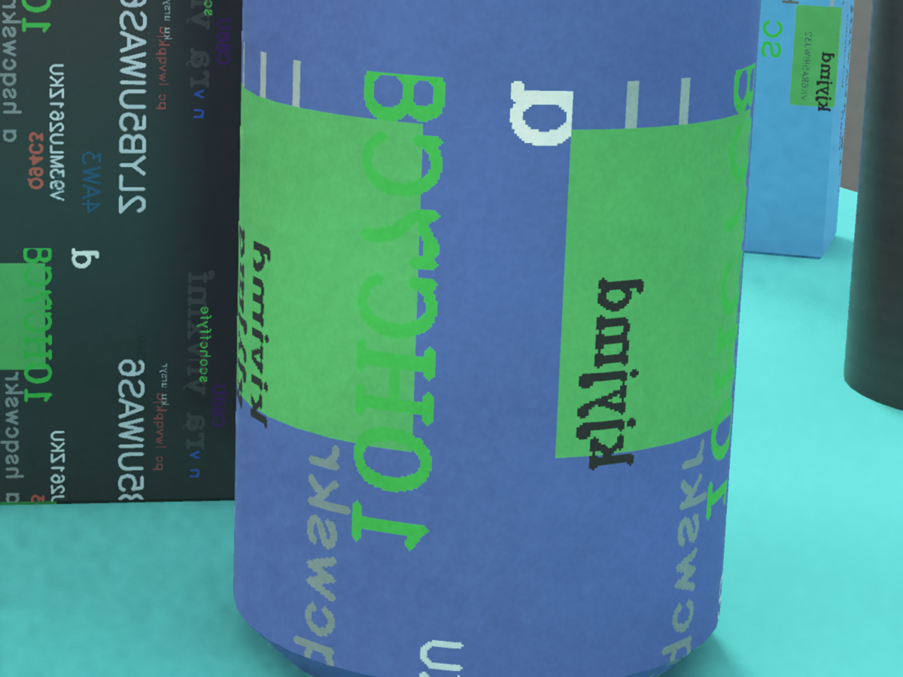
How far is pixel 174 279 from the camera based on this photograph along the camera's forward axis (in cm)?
41.7

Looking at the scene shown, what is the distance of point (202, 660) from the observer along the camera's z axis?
0.355 metres

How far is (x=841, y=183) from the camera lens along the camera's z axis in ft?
6.817

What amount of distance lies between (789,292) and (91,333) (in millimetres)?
244

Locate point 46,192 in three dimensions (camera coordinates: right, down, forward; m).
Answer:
(-0.068, -0.025, 0.409)

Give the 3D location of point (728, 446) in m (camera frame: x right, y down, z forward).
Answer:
(0.040, 0.016, 0.352)

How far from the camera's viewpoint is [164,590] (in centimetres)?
38.3

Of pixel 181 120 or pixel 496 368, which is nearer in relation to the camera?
pixel 496 368

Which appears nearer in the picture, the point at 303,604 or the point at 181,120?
the point at 303,604

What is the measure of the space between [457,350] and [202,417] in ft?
0.367

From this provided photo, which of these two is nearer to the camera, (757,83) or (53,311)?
(53,311)

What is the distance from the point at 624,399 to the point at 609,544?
2.1 cm

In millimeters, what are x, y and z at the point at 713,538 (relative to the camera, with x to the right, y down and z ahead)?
(38, 29, 351)

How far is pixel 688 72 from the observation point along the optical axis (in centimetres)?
32.2

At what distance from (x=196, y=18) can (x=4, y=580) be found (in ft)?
0.324

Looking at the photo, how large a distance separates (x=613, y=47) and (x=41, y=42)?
0.414 ft

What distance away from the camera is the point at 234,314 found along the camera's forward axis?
1.379ft

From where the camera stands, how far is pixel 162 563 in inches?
15.58

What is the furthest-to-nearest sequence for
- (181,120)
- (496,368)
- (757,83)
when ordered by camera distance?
1. (757,83)
2. (181,120)
3. (496,368)

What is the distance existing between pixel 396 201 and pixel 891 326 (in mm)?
210

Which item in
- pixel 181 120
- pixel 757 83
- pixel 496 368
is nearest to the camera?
pixel 496 368

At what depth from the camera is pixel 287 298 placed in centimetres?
33.4

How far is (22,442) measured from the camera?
419mm
